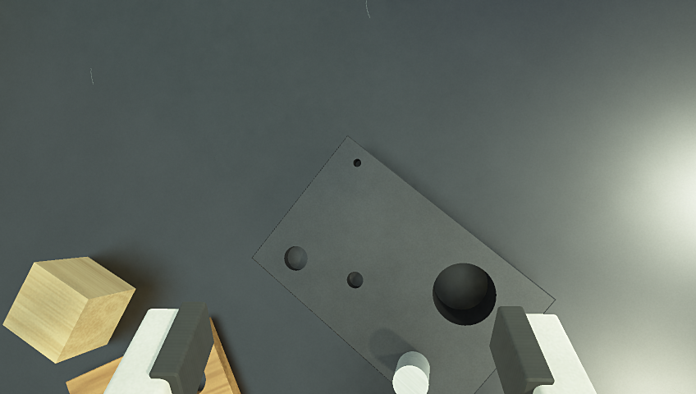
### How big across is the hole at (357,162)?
0.4 cm.

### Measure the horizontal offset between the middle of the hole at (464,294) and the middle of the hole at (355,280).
5.5 cm.

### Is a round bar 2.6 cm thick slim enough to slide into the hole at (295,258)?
No.

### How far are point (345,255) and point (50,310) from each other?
17.9 cm.

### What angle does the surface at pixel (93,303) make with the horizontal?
90°.

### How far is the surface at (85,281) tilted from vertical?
0°.

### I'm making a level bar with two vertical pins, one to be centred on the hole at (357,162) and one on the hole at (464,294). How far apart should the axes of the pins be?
8.5 cm.

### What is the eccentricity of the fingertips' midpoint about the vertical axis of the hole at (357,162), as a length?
6.0 cm.

